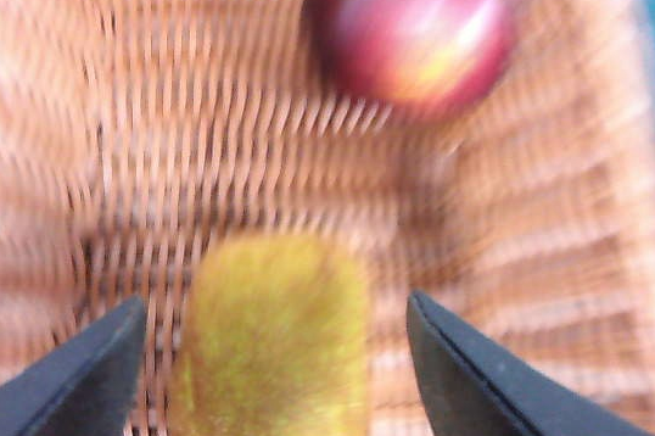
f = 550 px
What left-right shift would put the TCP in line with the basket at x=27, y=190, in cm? left: 7.4 cm
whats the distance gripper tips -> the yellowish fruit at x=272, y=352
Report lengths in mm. 22 mm
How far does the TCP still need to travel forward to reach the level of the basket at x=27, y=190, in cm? 4.6 cm
